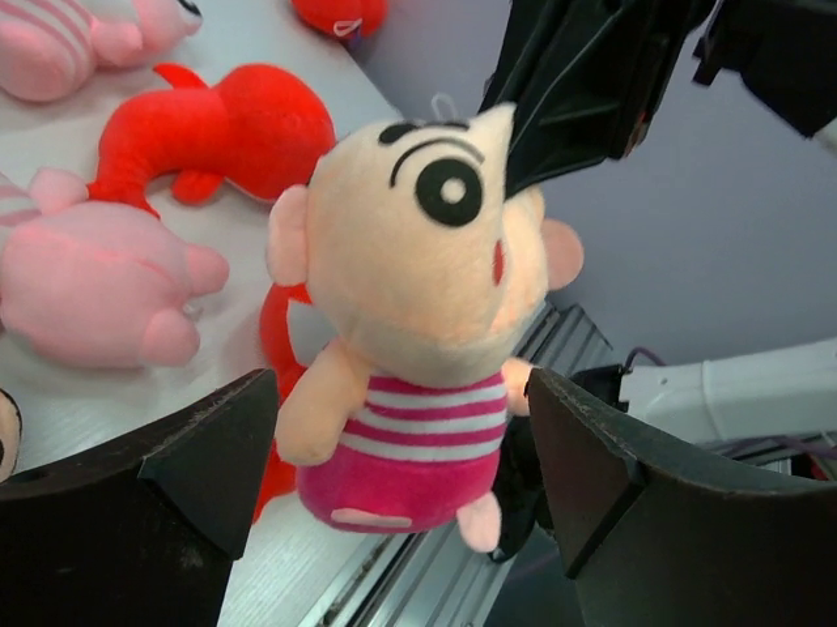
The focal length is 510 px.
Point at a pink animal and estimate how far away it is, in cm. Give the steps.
Position in the image: (100, 281)
Opposite edges: (59, 360), (123, 205)
Span in pixels = √((123 - 59)² + (360 - 205)²) = 168 px
True span ≈ 10.8 cm
Distance from the camera = focal length × true span / span in pixels = 510 × 10.8 / 168 = 32.8 cm
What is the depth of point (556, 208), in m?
0.718
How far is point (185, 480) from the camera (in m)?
0.091
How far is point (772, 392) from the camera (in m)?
0.364
